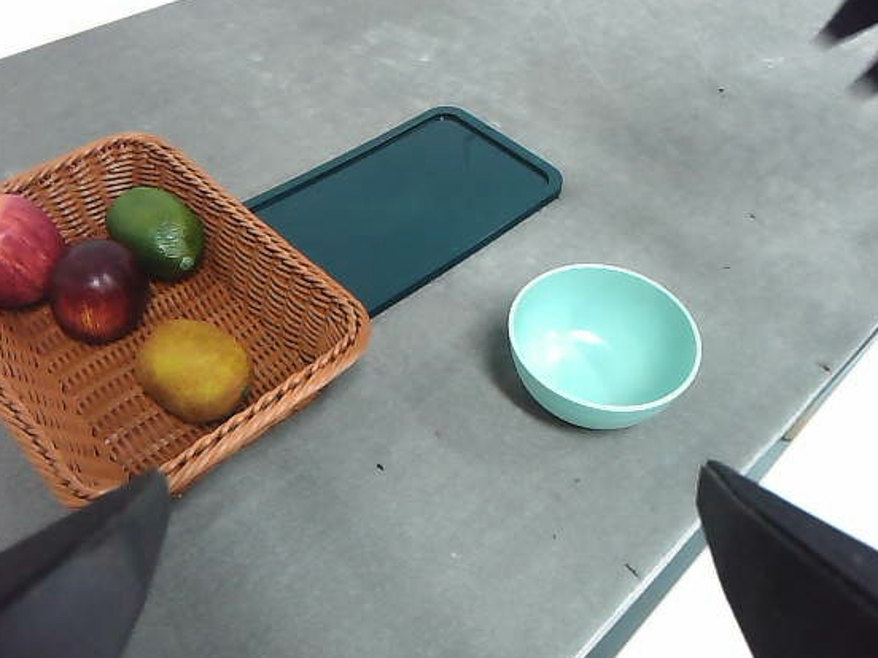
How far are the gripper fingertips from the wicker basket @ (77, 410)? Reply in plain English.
Measured from the fingertips, the wicker basket @ (77, 410) is 40.3 centimeters away.

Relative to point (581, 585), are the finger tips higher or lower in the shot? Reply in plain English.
The finger tips are higher in the shot.

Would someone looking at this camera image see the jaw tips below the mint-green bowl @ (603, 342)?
Yes.

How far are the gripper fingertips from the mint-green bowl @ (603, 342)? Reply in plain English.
Measured from the fingertips, the mint-green bowl @ (603, 342) is 40.3 centimeters away.

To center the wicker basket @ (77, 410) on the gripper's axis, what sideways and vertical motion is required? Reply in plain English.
In the gripper's frame, pointing the fingers straight at the wicker basket @ (77, 410) calls for a shift of 22.7 centimeters left and 14.6 centimeters down.

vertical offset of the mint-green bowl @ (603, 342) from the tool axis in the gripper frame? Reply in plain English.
In gripper coordinates, the vertical correction needed to align with the mint-green bowl @ (603, 342) is 12.7 centimeters down.

